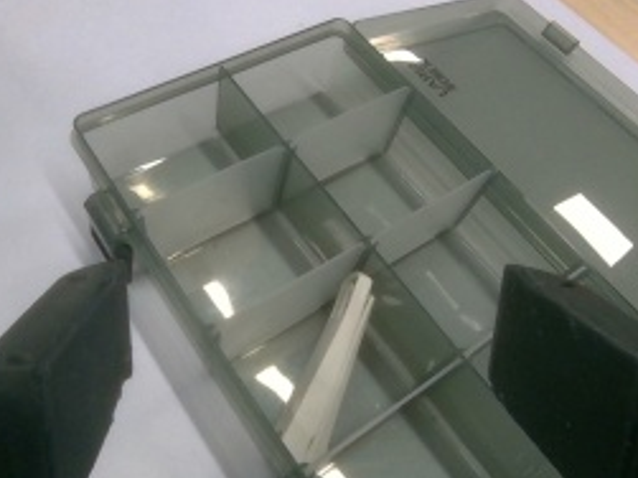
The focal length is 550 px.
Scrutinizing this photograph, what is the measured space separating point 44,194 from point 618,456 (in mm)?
216

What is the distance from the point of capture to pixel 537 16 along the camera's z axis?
333mm

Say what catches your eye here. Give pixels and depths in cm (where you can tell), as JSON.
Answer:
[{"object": "thin white strip", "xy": [341, 331], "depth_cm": 18.8}, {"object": "box", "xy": [169, 194]}]

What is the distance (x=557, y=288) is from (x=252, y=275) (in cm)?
14.3

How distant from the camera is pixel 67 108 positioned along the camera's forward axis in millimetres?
246

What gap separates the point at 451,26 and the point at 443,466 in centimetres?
22.6

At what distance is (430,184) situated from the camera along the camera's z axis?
0.26 metres

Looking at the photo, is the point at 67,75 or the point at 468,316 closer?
the point at 468,316

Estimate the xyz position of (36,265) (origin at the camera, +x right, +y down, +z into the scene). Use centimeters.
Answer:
(-11.0, 1.0, 20.4)

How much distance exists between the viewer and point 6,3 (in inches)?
10.67

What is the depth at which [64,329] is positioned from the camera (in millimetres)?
69

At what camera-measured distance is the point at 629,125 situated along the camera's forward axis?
0.31m

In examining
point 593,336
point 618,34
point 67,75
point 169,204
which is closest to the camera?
point 593,336

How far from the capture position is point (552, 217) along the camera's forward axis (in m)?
0.27

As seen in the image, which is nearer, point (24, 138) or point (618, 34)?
point (24, 138)

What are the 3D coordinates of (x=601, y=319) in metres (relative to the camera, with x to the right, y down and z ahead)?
(0.040, 0.012, 0.084)

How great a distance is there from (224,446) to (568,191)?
201 mm

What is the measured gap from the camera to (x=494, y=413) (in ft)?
0.59
